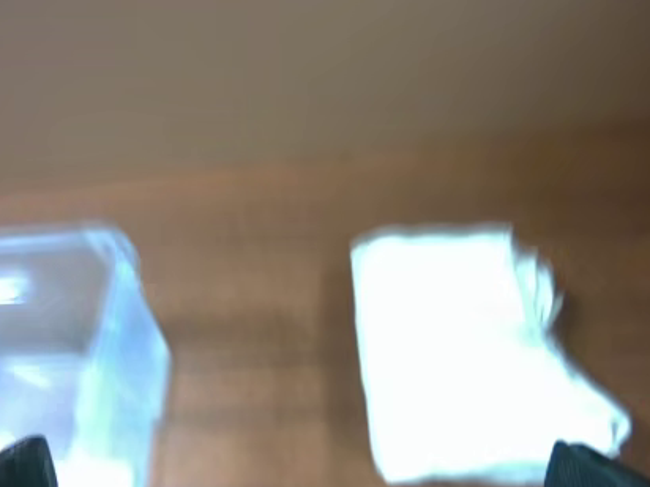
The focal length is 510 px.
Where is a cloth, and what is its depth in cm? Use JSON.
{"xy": [480, 394], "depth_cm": 33.7}
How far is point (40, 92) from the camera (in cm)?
43.9
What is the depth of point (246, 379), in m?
0.424
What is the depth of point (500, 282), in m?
0.383
